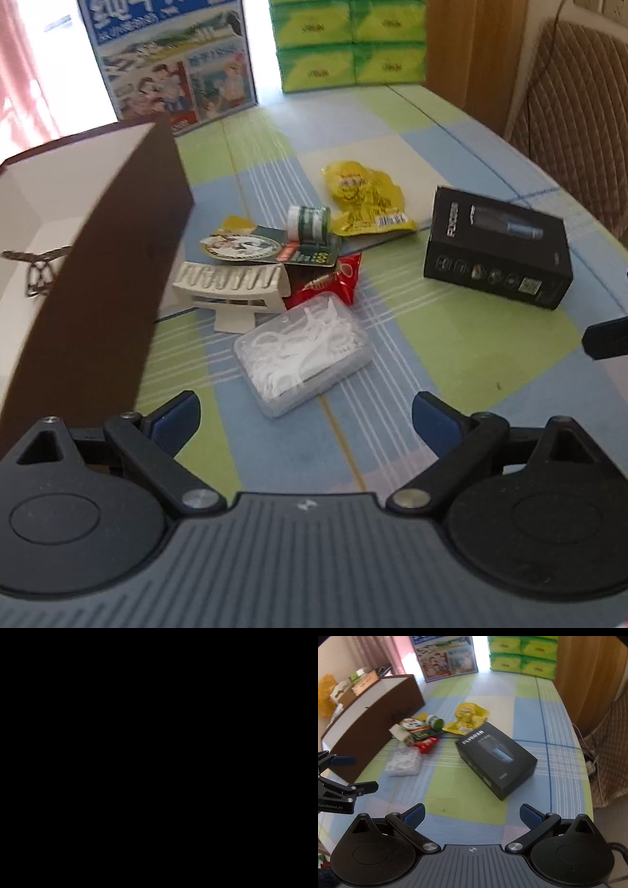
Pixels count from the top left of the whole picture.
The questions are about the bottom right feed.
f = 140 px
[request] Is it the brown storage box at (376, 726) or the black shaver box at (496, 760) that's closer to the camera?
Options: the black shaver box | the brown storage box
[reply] the black shaver box
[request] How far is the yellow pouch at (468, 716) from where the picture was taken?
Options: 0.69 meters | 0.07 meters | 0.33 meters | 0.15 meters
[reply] 0.33 meters
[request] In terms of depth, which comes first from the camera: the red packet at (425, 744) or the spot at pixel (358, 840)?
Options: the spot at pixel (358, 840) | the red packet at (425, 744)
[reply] the spot at pixel (358, 840)
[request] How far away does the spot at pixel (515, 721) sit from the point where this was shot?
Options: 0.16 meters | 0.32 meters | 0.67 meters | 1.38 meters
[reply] 0.32 meters
